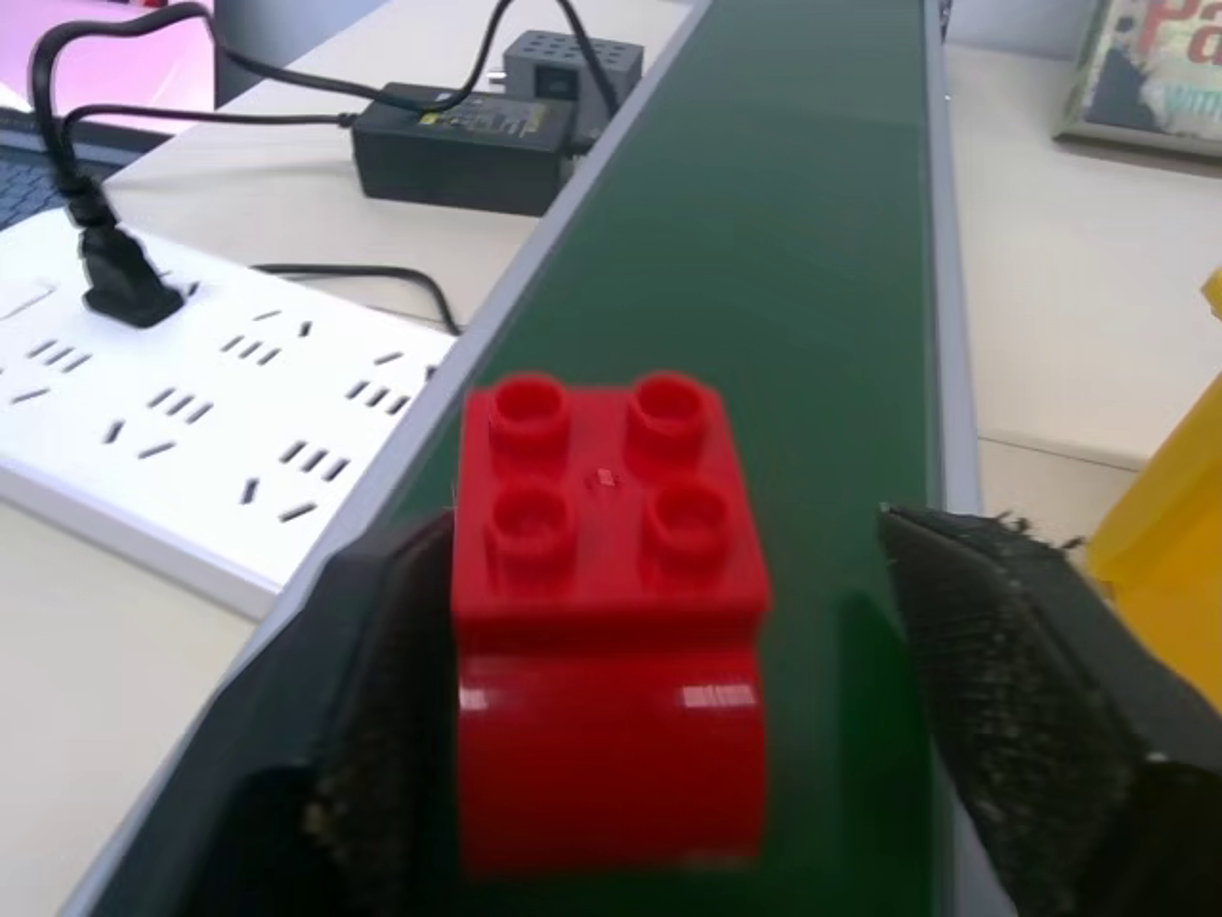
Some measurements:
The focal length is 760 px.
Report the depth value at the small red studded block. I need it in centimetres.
7.7 cm.
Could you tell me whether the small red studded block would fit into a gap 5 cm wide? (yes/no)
Yes.
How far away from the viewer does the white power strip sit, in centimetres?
18.6 cm.
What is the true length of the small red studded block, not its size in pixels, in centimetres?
5.5 cm.
